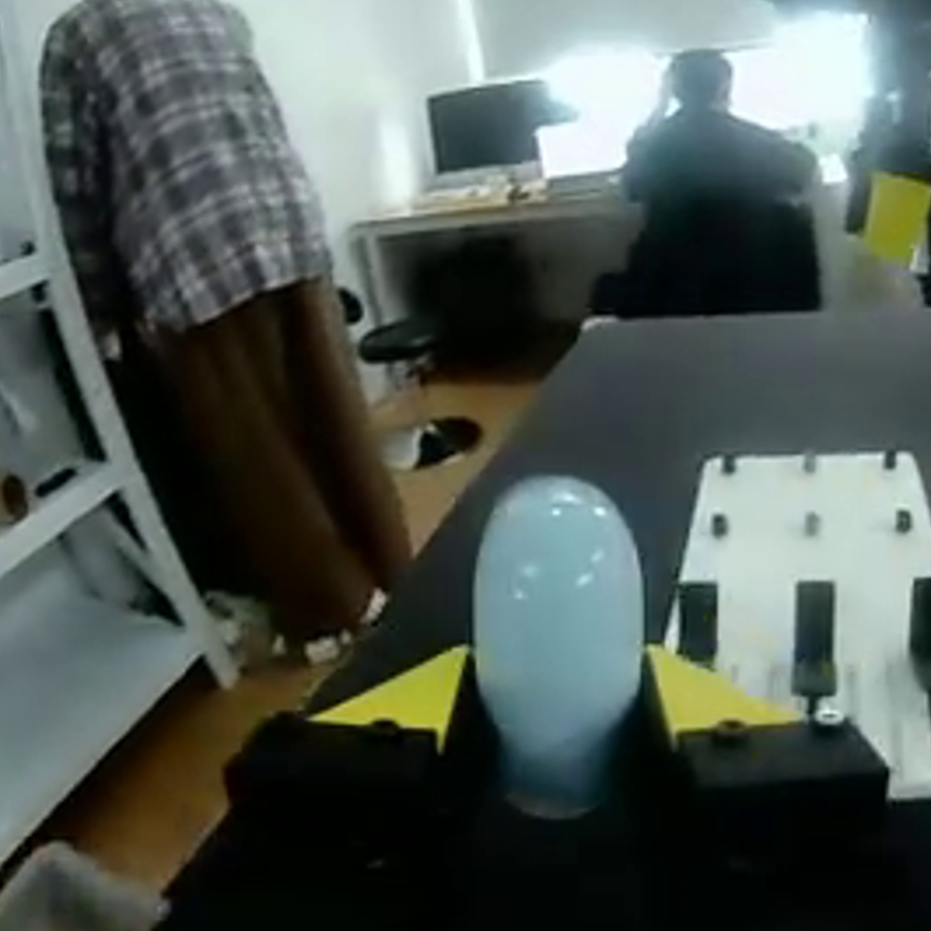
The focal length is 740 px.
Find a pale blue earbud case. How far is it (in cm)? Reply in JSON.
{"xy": [558, 635], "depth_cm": 10.1}
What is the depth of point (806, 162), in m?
1.945
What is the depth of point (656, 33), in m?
2.585
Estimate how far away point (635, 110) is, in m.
2.616
